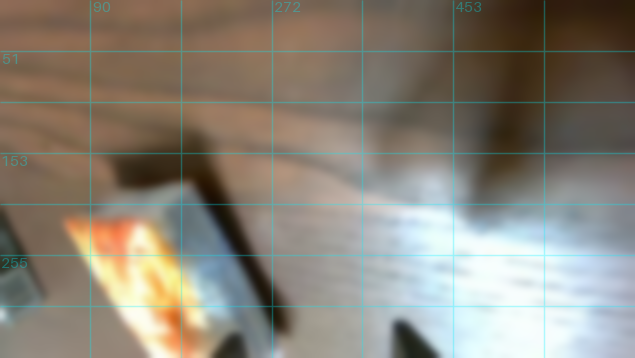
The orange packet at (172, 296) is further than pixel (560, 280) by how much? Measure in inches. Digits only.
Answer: 1.4
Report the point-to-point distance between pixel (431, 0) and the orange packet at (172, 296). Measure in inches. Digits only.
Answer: 4.5
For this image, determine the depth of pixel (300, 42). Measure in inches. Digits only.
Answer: 4.4
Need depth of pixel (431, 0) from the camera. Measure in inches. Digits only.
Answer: 3.6
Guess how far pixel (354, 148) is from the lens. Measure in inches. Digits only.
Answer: 4.6
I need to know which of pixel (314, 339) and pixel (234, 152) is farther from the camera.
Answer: pixel (314, 339)
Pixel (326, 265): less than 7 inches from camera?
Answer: Yes.
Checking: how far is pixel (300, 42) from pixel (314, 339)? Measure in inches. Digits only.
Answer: 4.1
